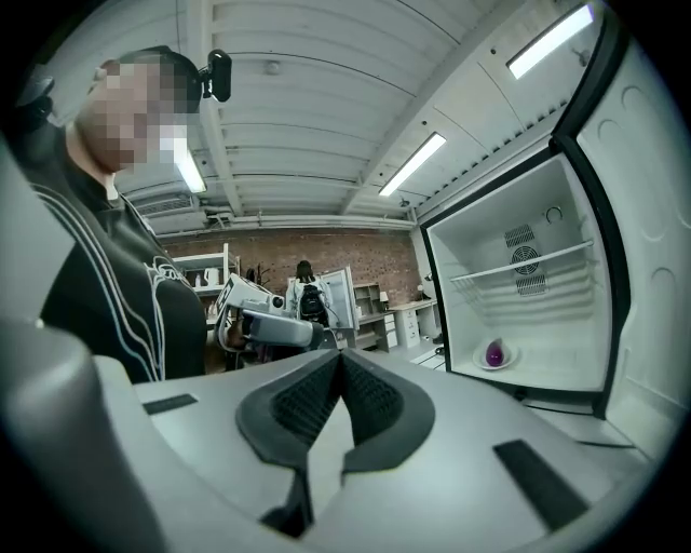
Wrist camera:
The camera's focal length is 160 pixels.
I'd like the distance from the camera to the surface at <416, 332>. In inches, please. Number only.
111.1

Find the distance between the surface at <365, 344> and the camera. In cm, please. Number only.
297.6

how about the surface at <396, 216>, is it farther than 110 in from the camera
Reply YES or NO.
YES

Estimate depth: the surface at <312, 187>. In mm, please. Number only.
2553

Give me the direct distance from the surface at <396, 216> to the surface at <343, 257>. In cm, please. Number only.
179.5

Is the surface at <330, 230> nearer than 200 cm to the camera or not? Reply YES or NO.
NO

